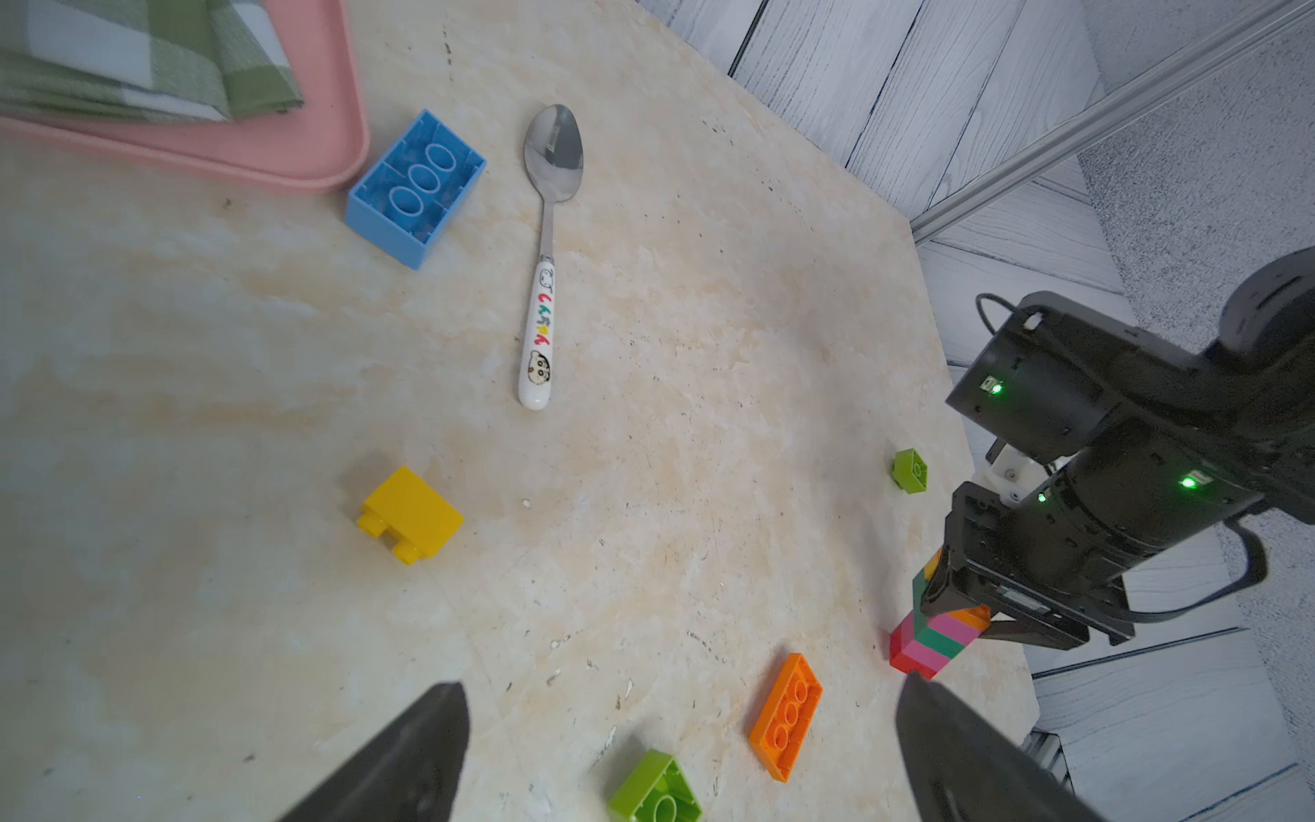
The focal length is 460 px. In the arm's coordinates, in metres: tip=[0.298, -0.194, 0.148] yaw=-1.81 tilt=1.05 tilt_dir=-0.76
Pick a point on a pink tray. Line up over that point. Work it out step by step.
Pink tray: pixel (313, 135)
Spot straight below the gripper: (457, 667)
Gap right in the picture ≈ -0.098 m
Gap up in the picture ≈ 0.202 m
Picture right, in the arm's axes = (cos(yaw), sin(yaw)) = (cos(-1.81), sin(-1.81)) = (-0.237, -0.972)
Picture up, in the arm's axes = (-sin(yaw), cos(yaw)) = (0.972, -0.237)
Move = gap right × picture right + gap up × picture up = -0.098 × (-0.237, -0.972) + 0.202 × (0.972, -0.237) = (0.220, 0.047) m
Goal = tip + move = (0.298, -0.194) + (0.220, 0.047) = (0.518, -0.147) m
Length of the move = √(0.220² + 0.047²) = 0.225 m
Lined up before the move (within 0.02 m)? 0.225 ≥ 0.02, so no
